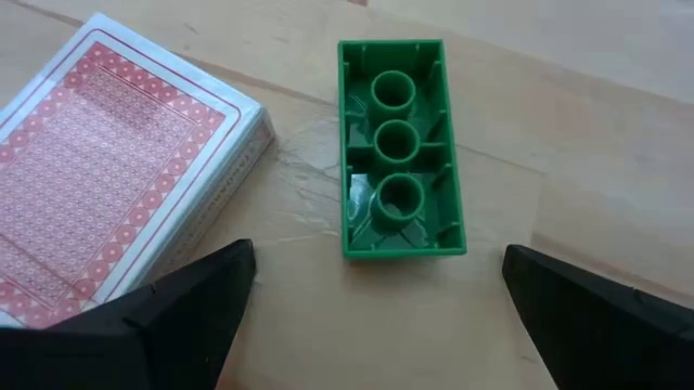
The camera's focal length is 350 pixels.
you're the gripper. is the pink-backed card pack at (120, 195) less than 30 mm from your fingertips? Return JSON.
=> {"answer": false}
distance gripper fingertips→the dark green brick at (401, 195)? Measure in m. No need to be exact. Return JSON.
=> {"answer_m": 0.02}
